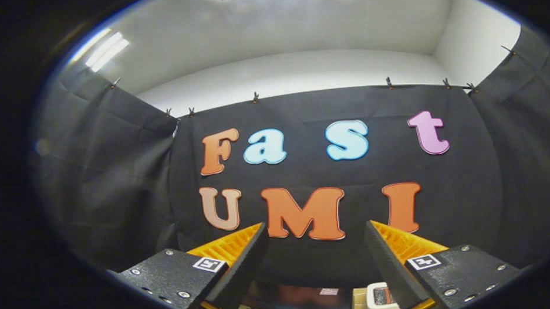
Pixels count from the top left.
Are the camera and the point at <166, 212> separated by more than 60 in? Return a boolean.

False

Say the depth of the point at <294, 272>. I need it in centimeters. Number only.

68.6

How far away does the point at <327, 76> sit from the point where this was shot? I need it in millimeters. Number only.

1966

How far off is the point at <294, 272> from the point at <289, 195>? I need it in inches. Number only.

16.0

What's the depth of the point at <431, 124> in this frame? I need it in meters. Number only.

0.688

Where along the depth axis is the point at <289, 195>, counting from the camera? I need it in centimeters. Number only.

81.1

